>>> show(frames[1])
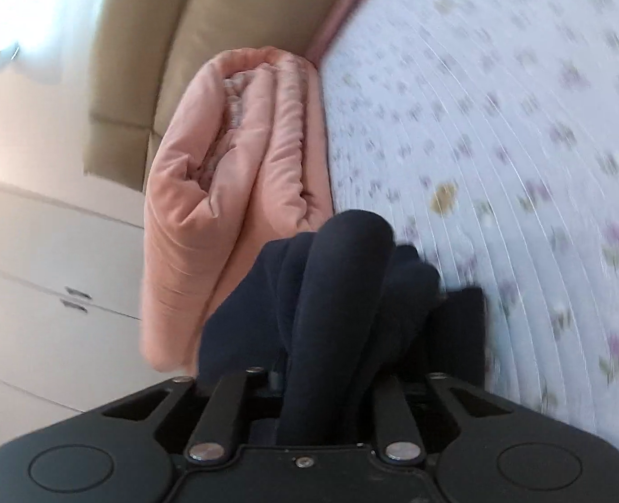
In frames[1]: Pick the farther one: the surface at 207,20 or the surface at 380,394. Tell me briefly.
Looks like the surface at 207,20.
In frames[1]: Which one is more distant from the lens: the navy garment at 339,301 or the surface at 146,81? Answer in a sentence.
The surface at 146,81 is further.
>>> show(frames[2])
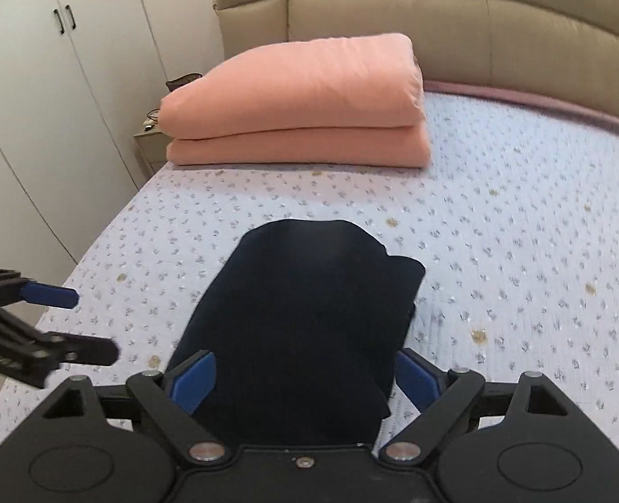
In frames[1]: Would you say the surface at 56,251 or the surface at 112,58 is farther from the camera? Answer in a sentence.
It would be the surface at 56,251.
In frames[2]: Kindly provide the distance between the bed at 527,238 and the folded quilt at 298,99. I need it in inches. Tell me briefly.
About 19.1 in apart.
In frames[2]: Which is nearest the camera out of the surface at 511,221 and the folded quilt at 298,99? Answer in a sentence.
That would be the surface at 511,221.
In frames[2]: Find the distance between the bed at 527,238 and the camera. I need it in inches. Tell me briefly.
Roughly 18.3 in.
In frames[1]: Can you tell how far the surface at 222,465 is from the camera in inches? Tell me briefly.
Maybe 2.0 in.
